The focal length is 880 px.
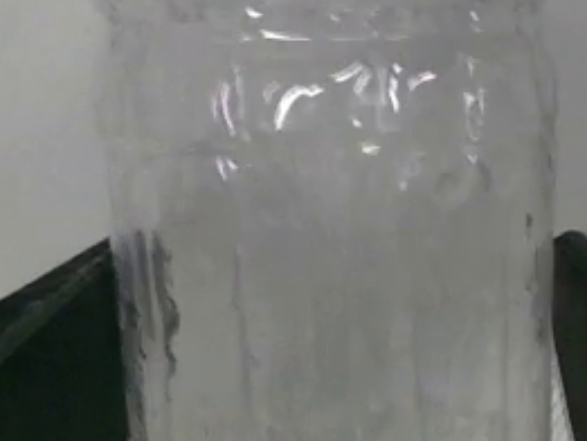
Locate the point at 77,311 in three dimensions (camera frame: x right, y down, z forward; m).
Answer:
(-0.027, 0.011, 0.118)

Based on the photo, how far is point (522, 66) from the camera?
345 mm

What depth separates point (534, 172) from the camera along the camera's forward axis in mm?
330

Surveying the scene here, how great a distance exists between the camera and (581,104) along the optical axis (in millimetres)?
347

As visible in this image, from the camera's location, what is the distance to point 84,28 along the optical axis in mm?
335

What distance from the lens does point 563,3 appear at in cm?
36.1

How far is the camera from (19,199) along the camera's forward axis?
12.35 inches

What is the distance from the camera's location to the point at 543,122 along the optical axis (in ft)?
1.112

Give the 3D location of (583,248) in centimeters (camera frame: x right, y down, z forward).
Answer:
(4.4, 0.4, 13.1)

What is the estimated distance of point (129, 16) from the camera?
0.335 m

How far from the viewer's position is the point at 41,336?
0.106m
